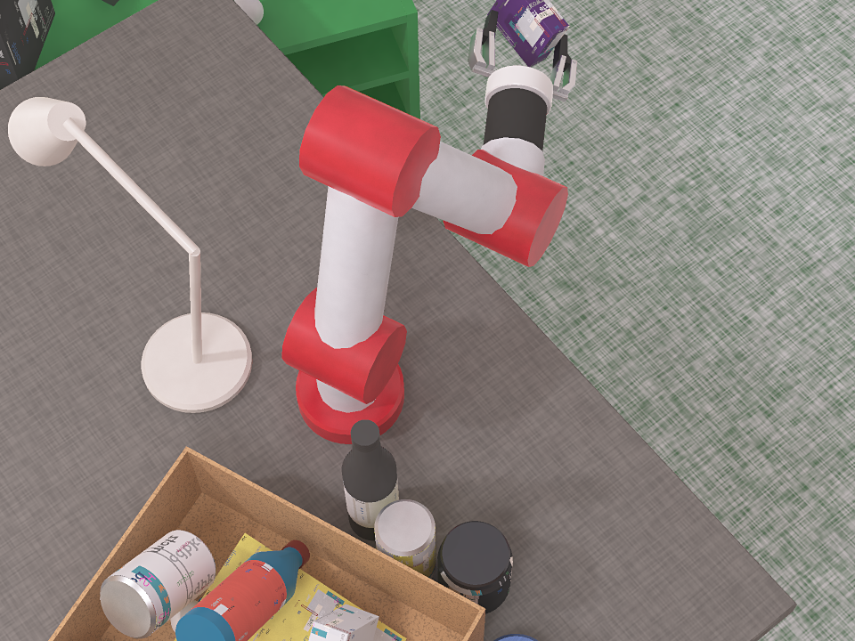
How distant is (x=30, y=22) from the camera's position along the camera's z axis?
7.341 feet

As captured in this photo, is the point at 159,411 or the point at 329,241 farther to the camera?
the point at 159,411

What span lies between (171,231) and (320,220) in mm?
435

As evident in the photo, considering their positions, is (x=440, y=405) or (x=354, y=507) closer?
(x=354, y=507)

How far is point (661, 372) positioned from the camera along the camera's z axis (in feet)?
9.165

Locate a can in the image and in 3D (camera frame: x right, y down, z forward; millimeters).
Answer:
[158, 584], at (-277, 272, 1575)

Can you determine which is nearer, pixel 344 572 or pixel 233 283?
pixel 344 572

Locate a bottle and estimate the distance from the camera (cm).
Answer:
(368, 478), 163.7 cm

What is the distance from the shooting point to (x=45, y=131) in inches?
61.56

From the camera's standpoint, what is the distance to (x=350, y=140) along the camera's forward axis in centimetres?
149.5

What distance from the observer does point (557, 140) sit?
305.0 centimetres

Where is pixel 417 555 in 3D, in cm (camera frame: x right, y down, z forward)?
(-1.1, 25.2, 164.4)

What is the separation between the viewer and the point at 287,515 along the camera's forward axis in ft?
5.563

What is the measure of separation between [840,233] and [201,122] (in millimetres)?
1401

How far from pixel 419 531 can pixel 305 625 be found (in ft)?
0.542

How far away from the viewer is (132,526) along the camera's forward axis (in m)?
1.658

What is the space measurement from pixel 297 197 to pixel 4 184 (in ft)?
1.278

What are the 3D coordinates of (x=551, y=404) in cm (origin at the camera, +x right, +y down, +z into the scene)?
(15.1, 10.2, 185.7)

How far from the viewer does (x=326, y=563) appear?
1758mm
